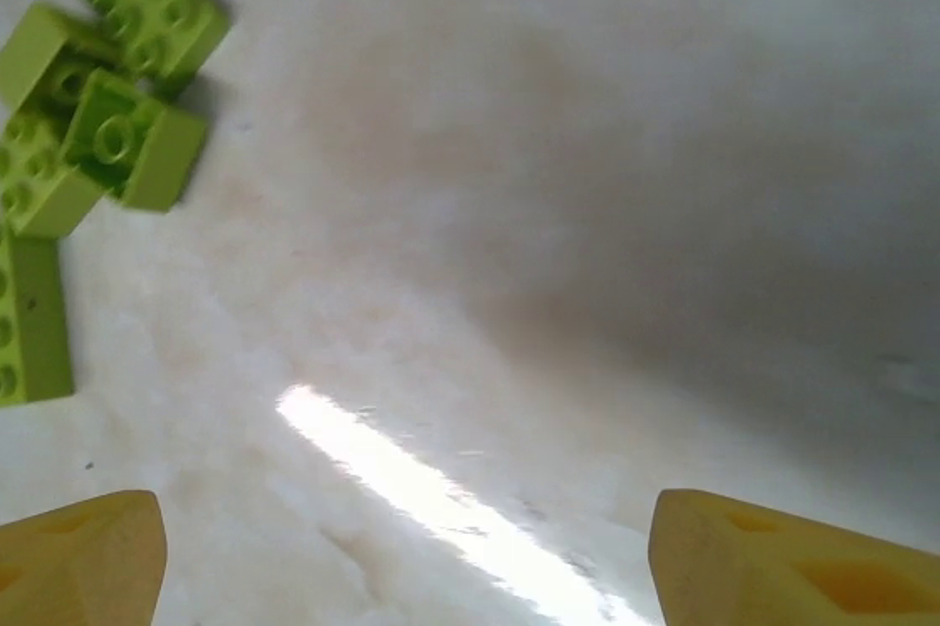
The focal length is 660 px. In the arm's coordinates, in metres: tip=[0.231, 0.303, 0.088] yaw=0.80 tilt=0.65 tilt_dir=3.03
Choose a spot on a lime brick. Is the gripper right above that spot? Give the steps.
Lime brick: at (5, 291)
Spot straight below the gripper: (538, 430)
Offset right in the picture ≈ -0.170 m
Offset up in the picture ≈ 0.037 m
Picture right, in the arm's axes = (cos(yaw), sin(yaw)) = (cos(0.80), sin(0.80)) = (0.697, 0.717)
Picture up, in the arm's axes = (-sin(yaw), cos(yaw)) = (-0.717, 0.697)
Move = offset right × picture right + offset up × picture up = -0.170 × (0.697, 0.717) + 0.037 × (-0.717, 0.697) = (-0.145, -0.096) m
New position = tip + move = (0.231, 0.303) + (-0.145, -0.096) = (0.086, 0.207) m
Length of the move = √((-0.145)² + (-0.096)²) = 0.174 m
Lined up (within 0.02 m)? 0.174 ≥ 0.02, so no
